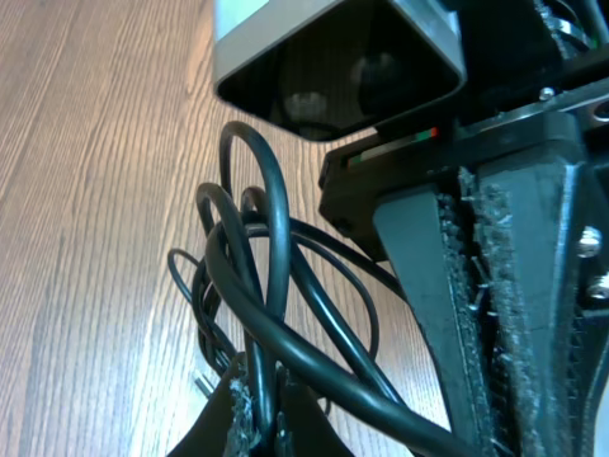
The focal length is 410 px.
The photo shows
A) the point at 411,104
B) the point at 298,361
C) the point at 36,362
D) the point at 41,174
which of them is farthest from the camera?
the point at 41,174

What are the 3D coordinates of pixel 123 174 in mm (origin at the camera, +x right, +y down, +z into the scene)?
(-236, -70, 519)

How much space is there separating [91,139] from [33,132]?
82mm

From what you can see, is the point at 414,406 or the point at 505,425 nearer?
the point at 505,425

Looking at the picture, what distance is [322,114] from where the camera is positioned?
0.102 metres

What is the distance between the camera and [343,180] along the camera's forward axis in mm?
129

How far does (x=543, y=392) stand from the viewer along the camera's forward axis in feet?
0.273

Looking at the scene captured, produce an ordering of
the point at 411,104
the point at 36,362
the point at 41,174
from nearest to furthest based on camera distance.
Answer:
1. the point at 411,104
2. the point at 36,362
3. the point at 41,174

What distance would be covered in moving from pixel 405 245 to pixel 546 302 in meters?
0.033

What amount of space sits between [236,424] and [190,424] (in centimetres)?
38.1

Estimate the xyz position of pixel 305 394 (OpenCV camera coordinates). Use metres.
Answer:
(0.000, 0.029, 0.072)

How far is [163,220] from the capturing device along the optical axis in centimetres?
49.3

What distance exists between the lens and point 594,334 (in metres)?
0.108

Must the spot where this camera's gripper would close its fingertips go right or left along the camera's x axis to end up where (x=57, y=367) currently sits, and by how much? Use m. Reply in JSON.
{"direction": "left", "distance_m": 0.243}

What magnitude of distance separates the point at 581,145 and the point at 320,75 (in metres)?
0.057

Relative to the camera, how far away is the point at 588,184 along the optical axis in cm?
9.2

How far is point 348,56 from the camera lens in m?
0.083

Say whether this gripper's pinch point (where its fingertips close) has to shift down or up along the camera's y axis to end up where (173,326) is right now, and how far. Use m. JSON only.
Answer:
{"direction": "down", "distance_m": 0.072}

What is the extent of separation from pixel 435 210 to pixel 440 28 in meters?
0.042

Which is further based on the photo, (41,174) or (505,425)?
(41,174)

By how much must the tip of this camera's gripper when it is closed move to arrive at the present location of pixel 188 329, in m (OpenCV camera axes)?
(-0.116, 0.075, 0.340)

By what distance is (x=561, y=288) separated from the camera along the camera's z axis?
3.38 inches

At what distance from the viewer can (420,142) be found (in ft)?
0.380

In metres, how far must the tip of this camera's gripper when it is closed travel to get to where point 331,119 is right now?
0.064

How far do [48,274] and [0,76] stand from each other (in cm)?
35.2

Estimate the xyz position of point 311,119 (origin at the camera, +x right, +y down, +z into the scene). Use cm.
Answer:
(0.1, -2.7, 10.3)

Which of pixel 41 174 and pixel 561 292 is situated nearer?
pixel 561 292
